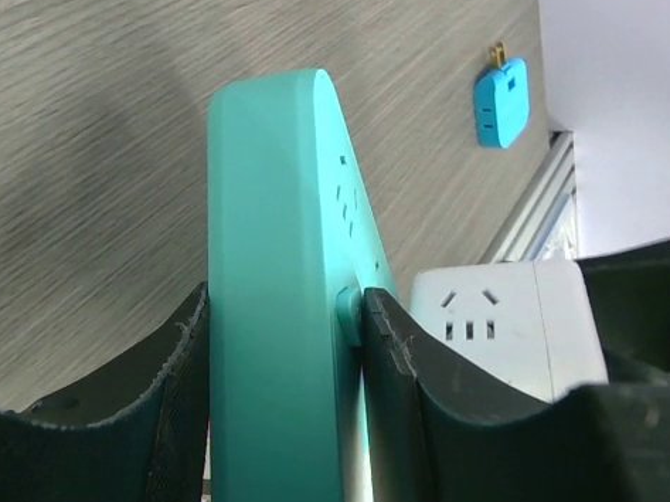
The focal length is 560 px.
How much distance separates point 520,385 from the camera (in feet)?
0.519

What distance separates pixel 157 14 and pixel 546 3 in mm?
451

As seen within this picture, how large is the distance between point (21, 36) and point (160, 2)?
0.051 m

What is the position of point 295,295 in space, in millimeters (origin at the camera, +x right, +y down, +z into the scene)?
(-9, 10, 123)

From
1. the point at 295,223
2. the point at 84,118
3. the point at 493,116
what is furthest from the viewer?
the point at 493,116

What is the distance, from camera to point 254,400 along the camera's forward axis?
0.120m

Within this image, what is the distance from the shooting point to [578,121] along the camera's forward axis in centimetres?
59.7

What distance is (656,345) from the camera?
0.217 meters

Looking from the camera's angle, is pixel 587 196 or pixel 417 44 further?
pixel 587 196

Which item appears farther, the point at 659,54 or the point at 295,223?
the point at 659,54

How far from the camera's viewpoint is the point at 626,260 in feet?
0.656

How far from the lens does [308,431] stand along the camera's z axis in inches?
4.61

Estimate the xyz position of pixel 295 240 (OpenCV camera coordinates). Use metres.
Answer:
(-0.009, -0.002, 0.126)

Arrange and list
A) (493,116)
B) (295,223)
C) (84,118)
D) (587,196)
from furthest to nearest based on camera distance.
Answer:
(587,196) → (493,116) → (84,118) → (295,223)

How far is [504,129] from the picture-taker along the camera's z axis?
1.350 ft

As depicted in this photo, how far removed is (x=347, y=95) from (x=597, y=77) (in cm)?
38.0

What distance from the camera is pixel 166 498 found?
0.075m

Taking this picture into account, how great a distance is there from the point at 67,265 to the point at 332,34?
163mm

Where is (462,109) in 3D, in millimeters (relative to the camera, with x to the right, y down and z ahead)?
(88, -98, 387)

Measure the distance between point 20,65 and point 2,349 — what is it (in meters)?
0.084

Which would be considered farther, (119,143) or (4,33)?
(119,143)

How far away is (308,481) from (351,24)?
226 mm

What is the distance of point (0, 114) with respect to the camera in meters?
0.151
